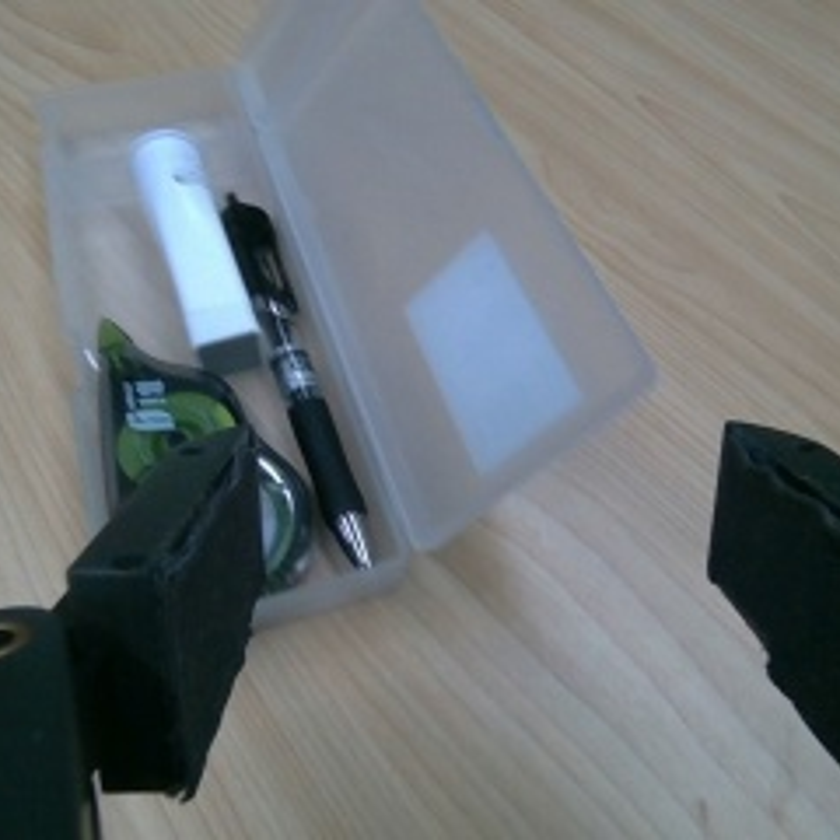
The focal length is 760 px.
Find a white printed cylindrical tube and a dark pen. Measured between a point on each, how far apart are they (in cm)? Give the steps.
White printed cylindrical tube: at (180, 201), depth ≈ 24.5 cm
Dark pen: at (246, 218), depth ≈ 25.3 cm
Offset in the image plane ≈ 2.0 cm
Depth offset = 25.3 − 24.5 = 0.8 cm
Distance = √(offset in the image plane² + depth offset²) = √(2.0² + 0.8²) = 2.2 cm
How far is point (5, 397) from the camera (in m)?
0.22
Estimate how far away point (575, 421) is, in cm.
16.9
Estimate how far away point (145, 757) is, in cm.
7.1
